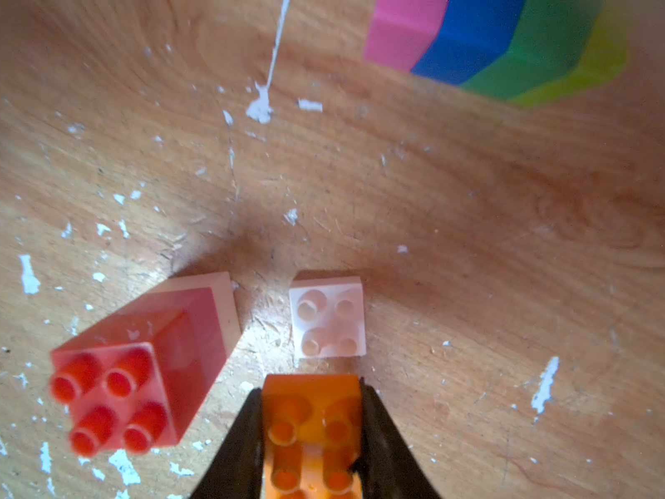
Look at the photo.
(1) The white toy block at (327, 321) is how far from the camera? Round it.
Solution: 13 cm
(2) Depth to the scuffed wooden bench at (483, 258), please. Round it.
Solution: 13 cm
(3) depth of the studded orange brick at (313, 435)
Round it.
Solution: 9 cm
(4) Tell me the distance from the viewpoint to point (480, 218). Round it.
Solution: 12 cm
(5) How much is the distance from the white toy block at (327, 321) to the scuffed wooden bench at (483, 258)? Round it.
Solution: 7 cm
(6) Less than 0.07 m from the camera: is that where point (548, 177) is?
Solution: no
